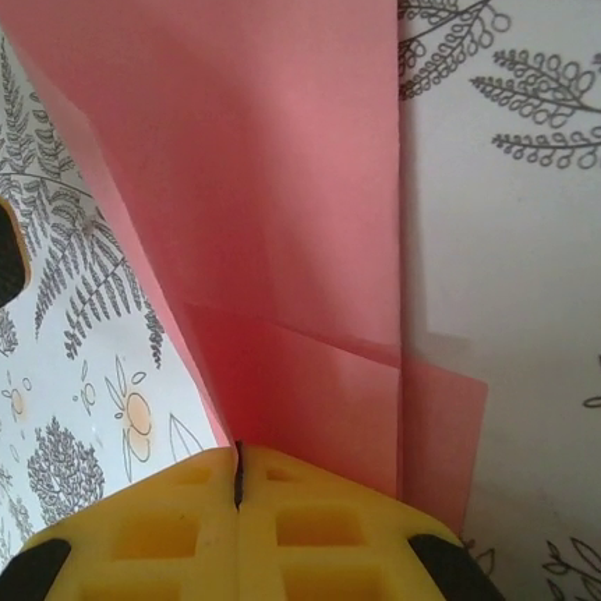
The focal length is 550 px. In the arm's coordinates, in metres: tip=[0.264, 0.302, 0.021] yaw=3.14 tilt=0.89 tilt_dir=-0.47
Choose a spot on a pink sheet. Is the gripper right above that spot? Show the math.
Pink sheet: at (225, 60)
Going straight down, the gripper lands at: (278, 456)
Gap right in the image ≈ -0.009 m
Gap up in the image ≈ 0.072 m
Image right, in the arm's axes = (cos(yaw), sin(yaw)) = (cos(3.14), sin(3.14)) = (-1.000, 0.002)
Image up, in the arm's axes = (-sin(yaw), cos(yaw)) = (-0.002, -1.000)
Move = gap right · image right + gap up · image up = -0.009 · (-1.000, 0.002) + 0.072 · (-0.002, -1.000) = (0.009, -0.072) m
Target = tip + move = (0.264, 0.302) + (0.009, -0.072) = (0.273, 0.230) m
Distance to move = √(0.009² + (-0.072)²) = 0.073 m
Lined up (within 0.02 m)? 0.073 ≥ 0.02, so no
